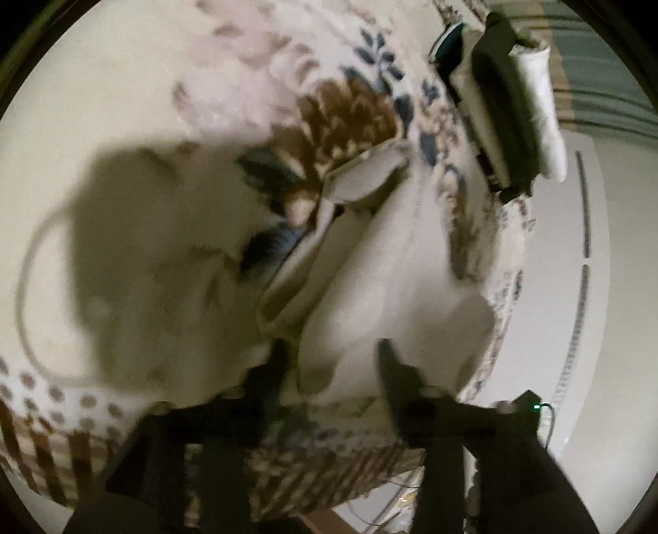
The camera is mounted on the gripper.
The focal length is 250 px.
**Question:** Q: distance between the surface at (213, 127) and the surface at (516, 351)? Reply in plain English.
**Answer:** I get 104.6 cm.

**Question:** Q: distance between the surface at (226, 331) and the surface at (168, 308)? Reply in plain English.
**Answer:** I get 3.3 cm.

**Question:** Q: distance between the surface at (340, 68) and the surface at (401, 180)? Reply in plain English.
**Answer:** I get 10.1 cm.

